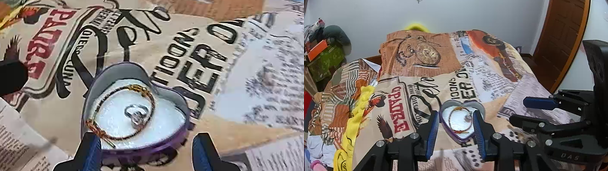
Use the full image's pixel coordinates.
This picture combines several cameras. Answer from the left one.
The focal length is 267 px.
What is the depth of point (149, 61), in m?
0.31
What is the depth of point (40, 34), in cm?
32.5
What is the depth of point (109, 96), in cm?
26.3
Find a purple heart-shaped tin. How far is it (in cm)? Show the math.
Location: (108, 75)
Opposite edges: (87, 92), (176, 150)
Size in pixels = √((176 - 87)² + (150 - 92)²) = 106 px
Real size ≈ 10.2 cm
Depth = focal length · real size / size in pixels = 267 · 10.2 / 106 = 25.7 cm
